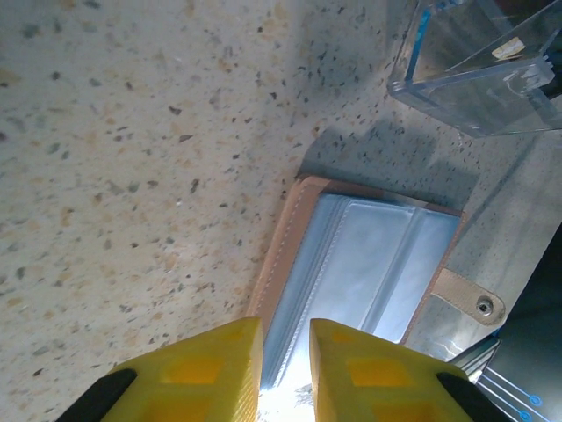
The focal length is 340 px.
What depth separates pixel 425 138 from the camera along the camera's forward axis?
16.9 cm

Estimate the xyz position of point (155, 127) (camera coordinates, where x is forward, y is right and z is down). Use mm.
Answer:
(85, -31, -21)

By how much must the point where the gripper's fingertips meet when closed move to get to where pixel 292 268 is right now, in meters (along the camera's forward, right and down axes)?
(0.036, 0.003, -0.012)

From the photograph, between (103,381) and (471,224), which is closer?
(103,381)

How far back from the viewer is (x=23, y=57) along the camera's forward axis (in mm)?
64

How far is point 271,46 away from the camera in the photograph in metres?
0.10

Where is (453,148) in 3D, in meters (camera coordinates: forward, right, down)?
(0.193, 0.098, -0.035)

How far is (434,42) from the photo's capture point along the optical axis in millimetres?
139

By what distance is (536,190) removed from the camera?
35.3 cm

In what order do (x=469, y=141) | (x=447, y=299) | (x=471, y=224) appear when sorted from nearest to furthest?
(x=469, y=141) → (x=447, y=299) → (x=471, y=224)

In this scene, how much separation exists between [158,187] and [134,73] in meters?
0.03

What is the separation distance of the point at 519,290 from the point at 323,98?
0.60m

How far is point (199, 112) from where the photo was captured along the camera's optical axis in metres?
0.09

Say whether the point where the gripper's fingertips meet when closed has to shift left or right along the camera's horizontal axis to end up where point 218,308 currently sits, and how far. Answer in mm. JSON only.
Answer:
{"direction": "left", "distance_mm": 24}

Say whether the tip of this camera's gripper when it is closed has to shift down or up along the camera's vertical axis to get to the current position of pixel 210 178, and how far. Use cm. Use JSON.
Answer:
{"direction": "up", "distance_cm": 4.4}

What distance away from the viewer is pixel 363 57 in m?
0.12

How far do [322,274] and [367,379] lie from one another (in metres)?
0.07

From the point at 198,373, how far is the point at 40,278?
4.6cm

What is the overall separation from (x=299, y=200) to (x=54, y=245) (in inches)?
2.85

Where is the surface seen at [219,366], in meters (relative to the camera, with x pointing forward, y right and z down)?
(0.069, -0.013, 0.031)

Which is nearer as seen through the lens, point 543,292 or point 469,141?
point 469,141

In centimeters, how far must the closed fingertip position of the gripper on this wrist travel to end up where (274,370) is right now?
5.9

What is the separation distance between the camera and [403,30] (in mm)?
127

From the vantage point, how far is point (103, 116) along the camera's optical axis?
0.08 metres

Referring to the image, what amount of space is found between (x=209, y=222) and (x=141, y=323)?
3.8 cm

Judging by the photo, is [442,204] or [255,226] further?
[442,204]

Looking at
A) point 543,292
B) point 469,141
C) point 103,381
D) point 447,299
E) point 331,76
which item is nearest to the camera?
point 103,381
